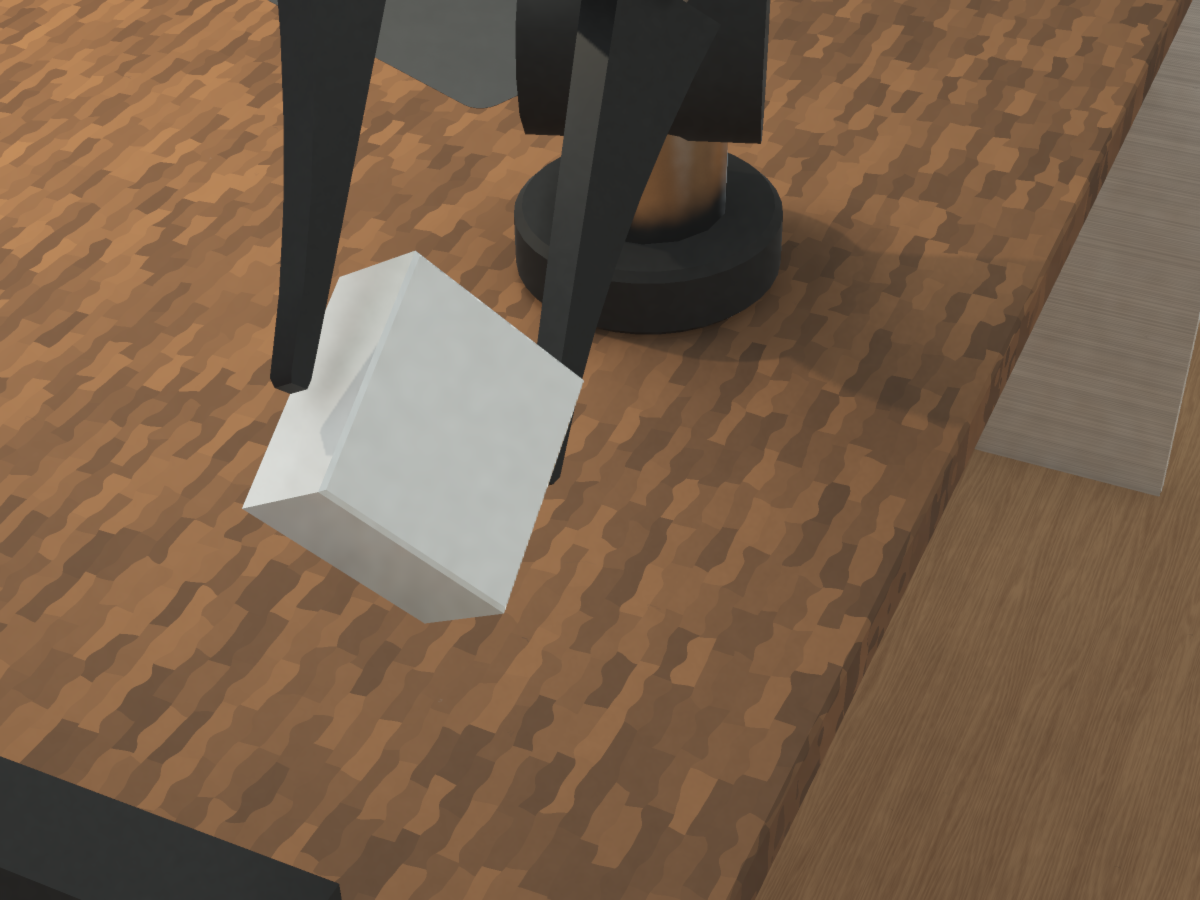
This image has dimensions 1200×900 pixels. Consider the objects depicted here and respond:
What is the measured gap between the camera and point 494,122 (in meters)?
1.056

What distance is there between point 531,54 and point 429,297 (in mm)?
489

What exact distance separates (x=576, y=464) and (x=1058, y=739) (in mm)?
1036

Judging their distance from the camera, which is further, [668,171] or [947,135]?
[947,135]

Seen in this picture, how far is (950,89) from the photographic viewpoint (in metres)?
1.077

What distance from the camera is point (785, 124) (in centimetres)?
104.9

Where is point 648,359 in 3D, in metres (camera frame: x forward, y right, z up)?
(0.884, 0.022, 0.041)

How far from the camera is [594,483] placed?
0.816 meters

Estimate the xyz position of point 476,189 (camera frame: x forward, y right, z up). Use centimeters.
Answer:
(100.2, -6.4, 13.5)

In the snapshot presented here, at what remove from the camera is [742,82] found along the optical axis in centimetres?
82.5

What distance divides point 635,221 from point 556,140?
0.168 metres

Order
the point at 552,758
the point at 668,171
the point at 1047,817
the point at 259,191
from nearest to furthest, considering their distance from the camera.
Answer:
the point at 552,758 → the point at 668,171 → the point at 259,191 → the point at 1047,817

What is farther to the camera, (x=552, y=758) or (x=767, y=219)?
(x=767, y=219)

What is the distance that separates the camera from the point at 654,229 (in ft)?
2.922

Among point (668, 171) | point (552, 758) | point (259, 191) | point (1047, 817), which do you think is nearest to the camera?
point (552, 758)

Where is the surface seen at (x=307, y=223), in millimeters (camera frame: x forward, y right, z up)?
(355, -54, 41)

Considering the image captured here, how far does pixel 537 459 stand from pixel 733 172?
591 mm

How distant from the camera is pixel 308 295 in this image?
35.3 centimetres

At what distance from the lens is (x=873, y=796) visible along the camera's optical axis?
5.544 ft

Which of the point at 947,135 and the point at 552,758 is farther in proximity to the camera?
the point at 947,135

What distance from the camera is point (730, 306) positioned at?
2.949ft

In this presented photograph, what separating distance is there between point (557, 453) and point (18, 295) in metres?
0.622

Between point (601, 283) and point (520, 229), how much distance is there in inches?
20.25
